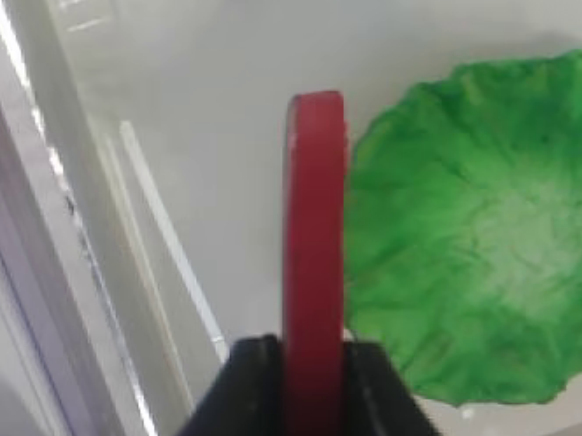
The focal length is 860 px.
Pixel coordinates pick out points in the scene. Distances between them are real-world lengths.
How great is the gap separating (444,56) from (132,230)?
0.11m

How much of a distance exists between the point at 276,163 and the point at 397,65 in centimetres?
4.9

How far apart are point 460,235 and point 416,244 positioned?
0.047ft

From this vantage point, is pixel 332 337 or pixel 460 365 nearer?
pixel 332 337

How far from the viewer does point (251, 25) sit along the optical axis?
25.3 centimetres

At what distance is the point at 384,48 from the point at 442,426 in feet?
0.48

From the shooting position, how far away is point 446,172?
10.17 inches

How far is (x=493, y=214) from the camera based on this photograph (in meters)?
0.27

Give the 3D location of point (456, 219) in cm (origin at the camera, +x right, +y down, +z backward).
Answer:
(5.1, 0.1, -26.5)

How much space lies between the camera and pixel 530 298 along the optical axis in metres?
0.28

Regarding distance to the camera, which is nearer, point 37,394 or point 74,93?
point 74,93

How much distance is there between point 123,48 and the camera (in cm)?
25.0

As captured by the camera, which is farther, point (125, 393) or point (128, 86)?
point (125, 393)

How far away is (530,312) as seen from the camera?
0.28 meters

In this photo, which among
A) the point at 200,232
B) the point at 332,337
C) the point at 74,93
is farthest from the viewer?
the point at 200,232

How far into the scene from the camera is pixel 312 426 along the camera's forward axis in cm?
10.2

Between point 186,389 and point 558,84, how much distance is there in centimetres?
15.4

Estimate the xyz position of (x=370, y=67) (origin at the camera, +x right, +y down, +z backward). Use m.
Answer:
(0.025, -0.047, -0.263)

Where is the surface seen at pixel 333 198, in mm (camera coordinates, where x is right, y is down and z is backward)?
(5, -2, -105)

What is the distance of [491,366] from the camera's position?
11.18 inches

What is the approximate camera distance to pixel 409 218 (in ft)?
0.86

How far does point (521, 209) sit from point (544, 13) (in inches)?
2.47

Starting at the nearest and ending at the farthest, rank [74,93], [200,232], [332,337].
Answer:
[332,337] < [74,93] < [200,232]
